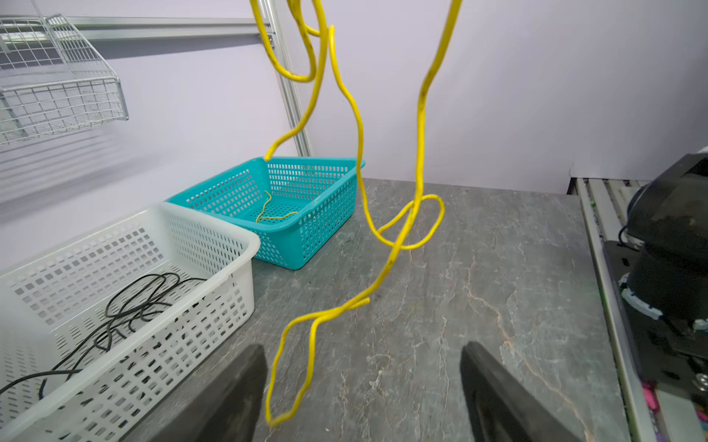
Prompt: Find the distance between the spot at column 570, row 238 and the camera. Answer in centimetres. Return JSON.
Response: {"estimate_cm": 37.6}

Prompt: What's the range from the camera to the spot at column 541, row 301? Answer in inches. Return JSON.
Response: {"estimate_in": 11.8}

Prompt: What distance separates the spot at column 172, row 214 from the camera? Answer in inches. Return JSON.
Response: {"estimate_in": 17.6}

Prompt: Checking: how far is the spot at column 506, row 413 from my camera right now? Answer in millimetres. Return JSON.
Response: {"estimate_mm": 67}

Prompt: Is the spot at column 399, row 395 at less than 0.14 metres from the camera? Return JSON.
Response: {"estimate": false}

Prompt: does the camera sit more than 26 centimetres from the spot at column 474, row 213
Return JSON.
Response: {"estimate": true}

